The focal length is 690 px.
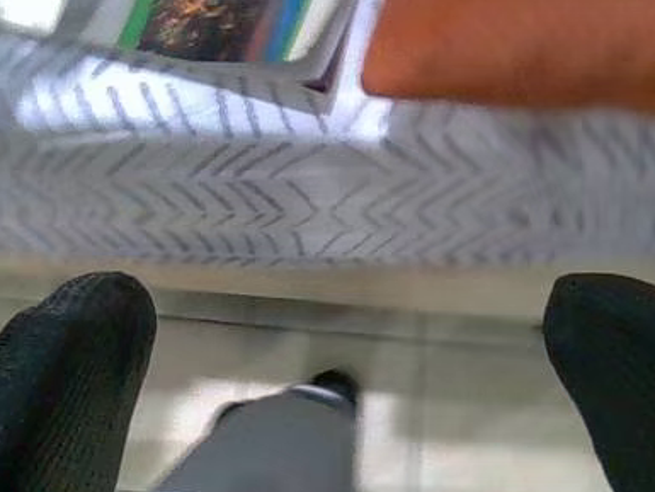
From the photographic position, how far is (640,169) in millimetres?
373

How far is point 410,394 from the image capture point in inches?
27.27

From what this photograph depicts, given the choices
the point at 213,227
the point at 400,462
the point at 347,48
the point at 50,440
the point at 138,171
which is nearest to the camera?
the point at 50,440

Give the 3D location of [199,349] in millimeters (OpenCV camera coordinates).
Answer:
(-135, 110, 721)

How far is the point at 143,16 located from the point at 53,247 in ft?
0.920

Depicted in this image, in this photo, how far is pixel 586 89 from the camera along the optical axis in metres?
0.258

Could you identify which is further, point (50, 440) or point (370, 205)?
point (370, 205)

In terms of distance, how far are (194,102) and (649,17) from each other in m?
0.201

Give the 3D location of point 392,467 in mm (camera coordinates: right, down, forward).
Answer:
(63, 218, 677)

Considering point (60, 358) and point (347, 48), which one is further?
point (347, 48)

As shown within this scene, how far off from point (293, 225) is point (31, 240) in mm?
224

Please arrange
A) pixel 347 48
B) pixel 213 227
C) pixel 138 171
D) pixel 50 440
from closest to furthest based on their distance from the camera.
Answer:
pixel 50 440
pixel 347 48
pixel 138 171
pixel 213 227

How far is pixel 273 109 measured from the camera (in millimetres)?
335

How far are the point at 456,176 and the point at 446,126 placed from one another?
5.2 centimetres

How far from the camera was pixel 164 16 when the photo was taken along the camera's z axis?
12.64 inches

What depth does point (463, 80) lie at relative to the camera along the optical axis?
258mm

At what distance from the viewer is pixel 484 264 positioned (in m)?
0.511

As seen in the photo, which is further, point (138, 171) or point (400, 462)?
point (400, 462)

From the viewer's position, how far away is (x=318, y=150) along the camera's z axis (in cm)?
36.2

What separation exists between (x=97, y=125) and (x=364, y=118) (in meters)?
0.139

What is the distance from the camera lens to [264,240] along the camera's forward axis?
489mm

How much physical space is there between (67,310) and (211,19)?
0.872 feet

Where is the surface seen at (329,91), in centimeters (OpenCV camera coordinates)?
(0.0, -7.3, 32.4)
